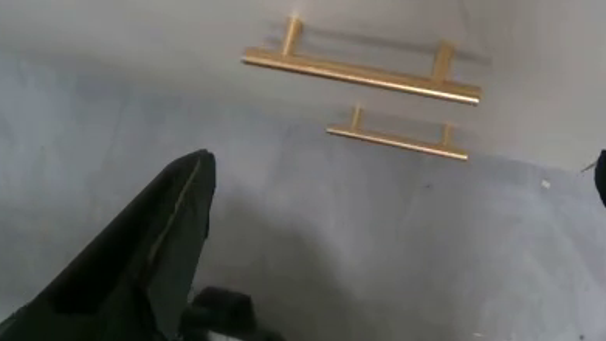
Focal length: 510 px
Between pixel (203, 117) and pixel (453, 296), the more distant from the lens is pixel (203, 117).
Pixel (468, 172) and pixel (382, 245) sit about 0.155 metres from each other.
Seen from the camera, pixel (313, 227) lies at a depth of 0.723 metres.
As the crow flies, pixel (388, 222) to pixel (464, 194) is 0.110 metres.
